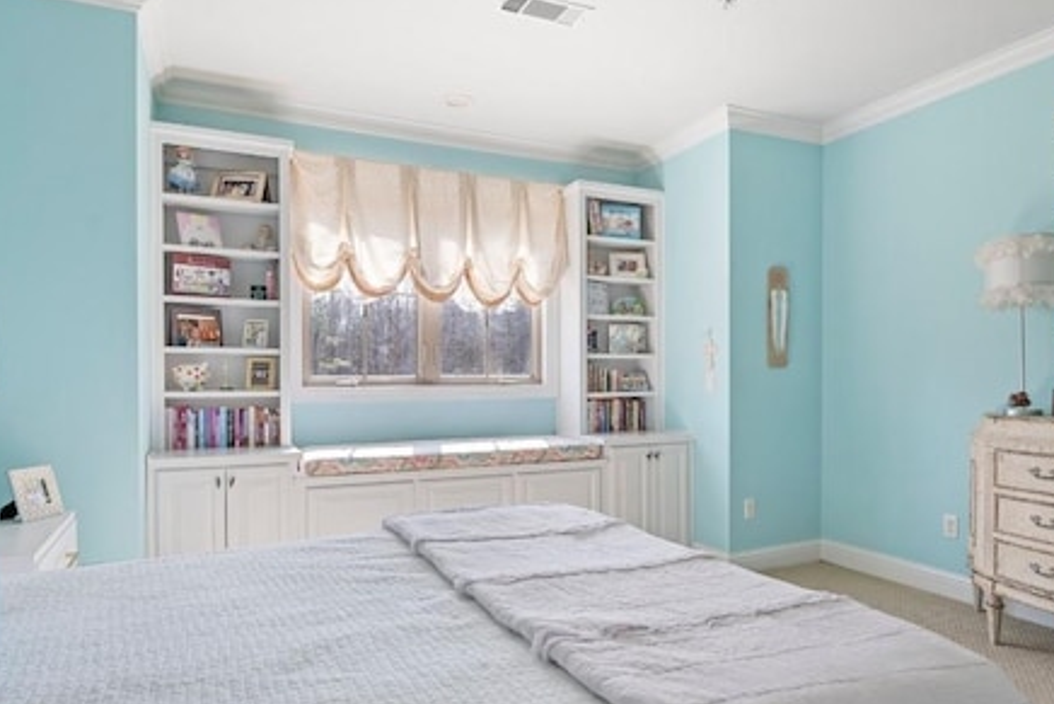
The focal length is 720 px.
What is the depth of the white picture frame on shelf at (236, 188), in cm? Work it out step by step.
Opposite edges: (213, 182), (267, 188)
Actual size ≈ 28.9 cm
Size in pixels = sqrt((267 - 213)^2 + (188 - 182)^2) = 54 px
Depth = focal length * actual size / size in pixels = 720 * 28.9 / 54 = 385.3 cm
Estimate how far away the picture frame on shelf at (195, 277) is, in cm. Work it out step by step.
Opposite edges: (167, 273), (231, 276)
Actual size ≈ 33.4 cm
Size in pixels = sqrt((231 - 167)^2 + (276 - 273)^2) = 64 px
Depth = focal length * actual size / size in pixels = 720 * 33.4 / 64 = 375.8 cm
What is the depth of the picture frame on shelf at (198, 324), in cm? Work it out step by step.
Opposite edges: (168, 327), (222, 327)
Actual size ≈ 28.0 cm
Size in pixels = 222 - 168 = 54 px
Depth = focal length * actual size / size in pixels = 720 * 28.0 / 54 = 373.3 cm
